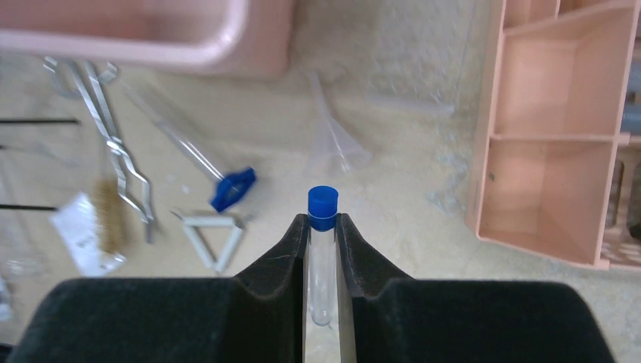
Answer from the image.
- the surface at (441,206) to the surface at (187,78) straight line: 11 inches
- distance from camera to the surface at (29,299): 16 inches
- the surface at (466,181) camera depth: 12 inches
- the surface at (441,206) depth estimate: 12 inches
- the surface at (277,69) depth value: 12 inches
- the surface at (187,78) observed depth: 14 inches
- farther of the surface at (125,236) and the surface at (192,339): The surface at (125,236)
